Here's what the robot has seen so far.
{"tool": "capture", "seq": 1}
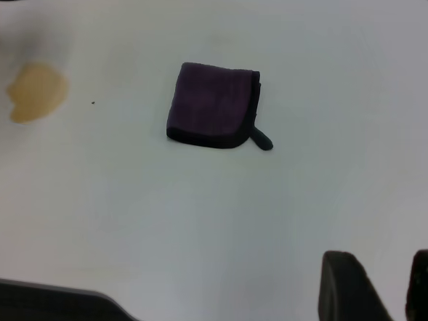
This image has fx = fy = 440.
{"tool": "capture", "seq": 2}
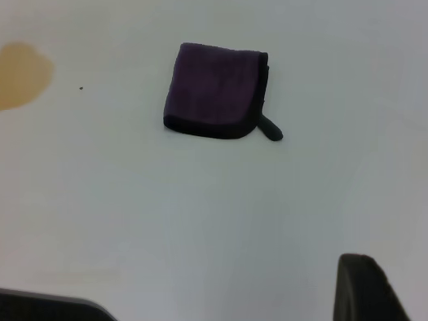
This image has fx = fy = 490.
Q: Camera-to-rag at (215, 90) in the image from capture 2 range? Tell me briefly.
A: 57.8 centimetres from the camera.
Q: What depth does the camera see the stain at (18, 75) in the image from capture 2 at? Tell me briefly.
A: 58.4 centimetres.
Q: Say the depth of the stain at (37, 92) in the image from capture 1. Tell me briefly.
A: Looks like 58.3 centimetres.
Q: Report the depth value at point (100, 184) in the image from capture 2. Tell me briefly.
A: Somewhere near 51.9 centimetres.
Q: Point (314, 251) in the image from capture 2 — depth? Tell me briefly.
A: About 50.1 centimetres from the camera.
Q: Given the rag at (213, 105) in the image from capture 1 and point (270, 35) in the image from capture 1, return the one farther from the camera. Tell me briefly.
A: Point (270, 35) in the image from capture 1.
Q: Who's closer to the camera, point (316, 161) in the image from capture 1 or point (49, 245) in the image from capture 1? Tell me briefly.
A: Should be point (49, 245) in the image from capture 1.
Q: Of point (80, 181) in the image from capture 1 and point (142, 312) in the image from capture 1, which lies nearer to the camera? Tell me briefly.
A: point (142, 312) in the image from capture 1
